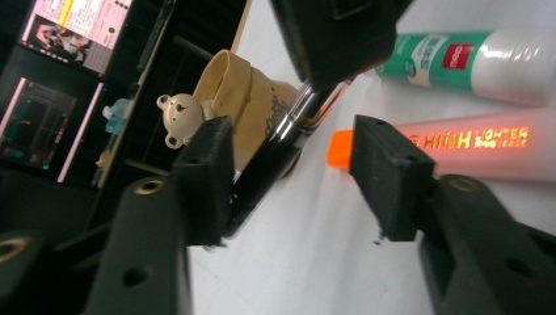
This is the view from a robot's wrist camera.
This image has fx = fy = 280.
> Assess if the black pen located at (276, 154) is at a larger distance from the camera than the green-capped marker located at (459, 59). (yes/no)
no
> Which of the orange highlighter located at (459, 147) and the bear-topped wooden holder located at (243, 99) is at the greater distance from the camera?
The bear-topped wooden holder, by depth.
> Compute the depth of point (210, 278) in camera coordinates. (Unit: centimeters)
Point (210, 278) sits about 27.2 cm away.
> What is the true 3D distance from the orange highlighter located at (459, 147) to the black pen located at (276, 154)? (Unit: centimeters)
Roughly 7.9 cm.
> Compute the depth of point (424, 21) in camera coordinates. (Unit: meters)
Point (424, 21) sits about 0.168 m away.
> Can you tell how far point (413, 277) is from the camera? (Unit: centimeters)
That's 12.4 cm.
